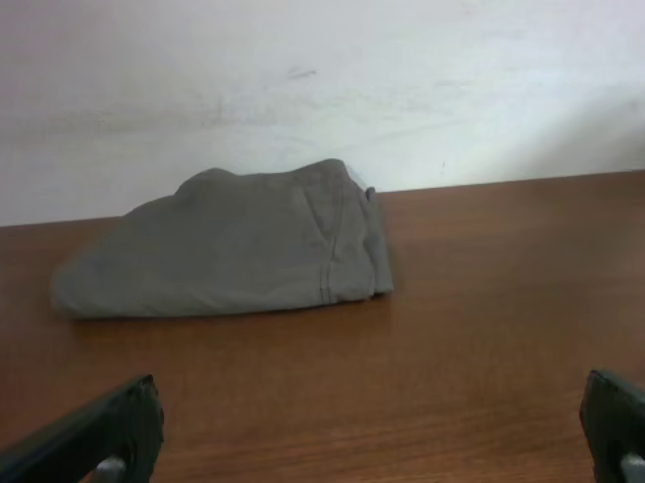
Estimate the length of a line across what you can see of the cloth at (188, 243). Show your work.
Physical span ≈ 31.1 cm
Edge pixels: (81, 252), (381, 228)
Apparent span = √((381 - 81)² + (252 - 228)²) = 301 px
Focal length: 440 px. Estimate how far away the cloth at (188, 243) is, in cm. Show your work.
Depth = focal length × physical span / apparent span = 440 × 31.1 / 301 = 45.5 cm
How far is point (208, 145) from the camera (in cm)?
58.5
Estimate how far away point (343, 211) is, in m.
0.507
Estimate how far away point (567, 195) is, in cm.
59.2
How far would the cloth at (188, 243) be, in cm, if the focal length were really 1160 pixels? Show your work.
Depth = focal length × physical span / apparent span = 1160 × 31.1 / 301 = 119.9 cm
